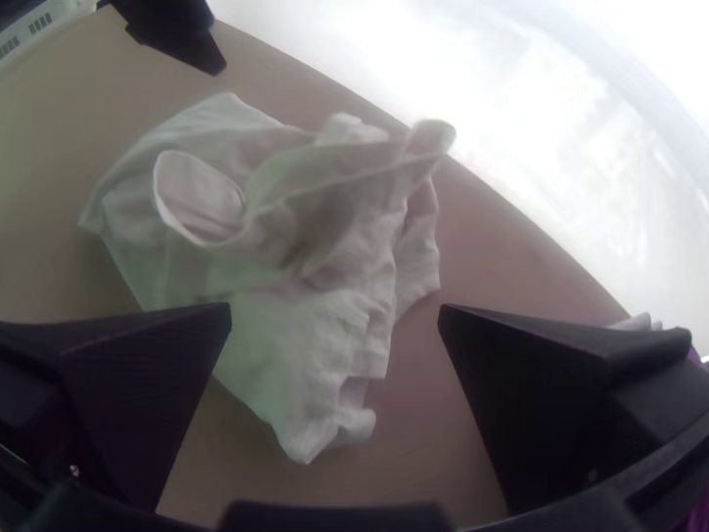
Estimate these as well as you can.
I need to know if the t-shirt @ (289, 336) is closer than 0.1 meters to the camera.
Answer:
no
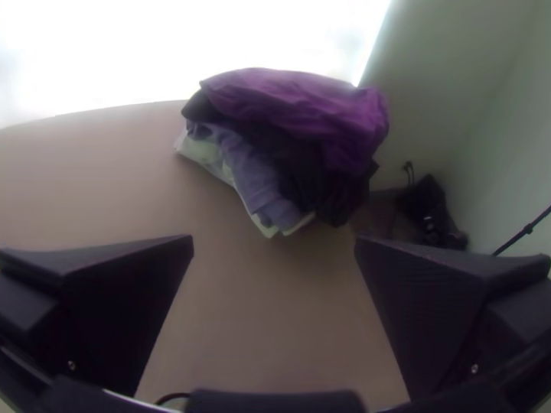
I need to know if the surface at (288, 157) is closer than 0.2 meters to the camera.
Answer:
no
